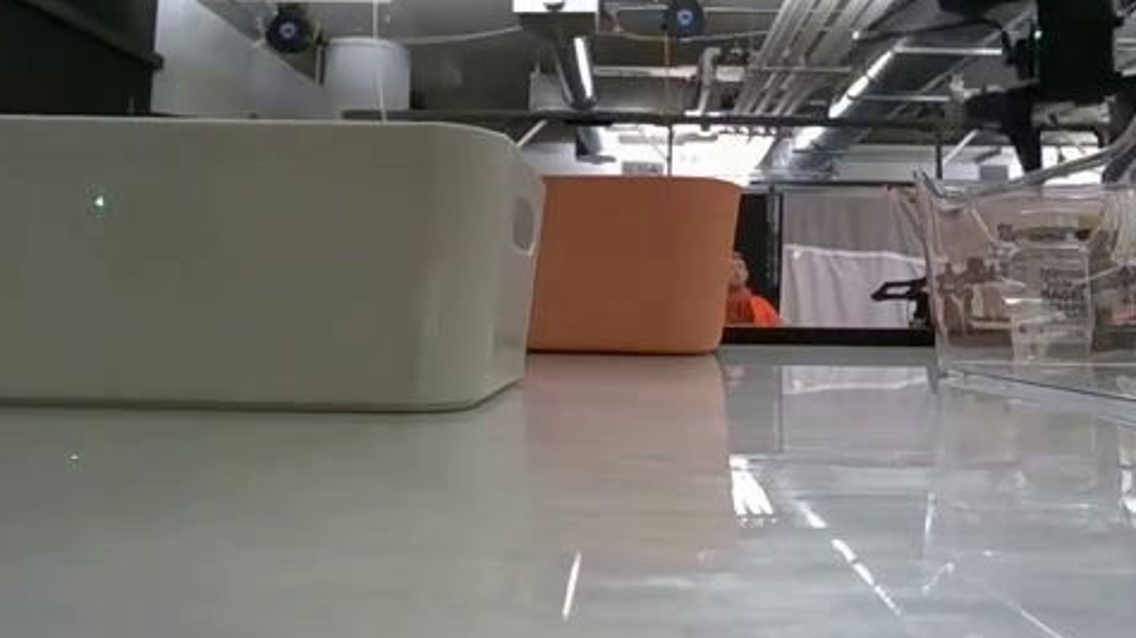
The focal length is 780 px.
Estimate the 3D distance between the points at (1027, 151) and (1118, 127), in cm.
8.1
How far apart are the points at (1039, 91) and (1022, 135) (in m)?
0.04
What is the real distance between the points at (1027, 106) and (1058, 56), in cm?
4.2
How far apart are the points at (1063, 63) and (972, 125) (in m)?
0.08
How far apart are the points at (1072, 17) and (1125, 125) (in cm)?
10.6
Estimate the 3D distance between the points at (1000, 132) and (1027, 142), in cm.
2.2
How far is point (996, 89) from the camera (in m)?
0.63
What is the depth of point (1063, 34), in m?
0.59
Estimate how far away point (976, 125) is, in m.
0.62
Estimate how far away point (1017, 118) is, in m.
0.62
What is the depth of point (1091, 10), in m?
0.58
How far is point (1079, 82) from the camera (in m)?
0.60
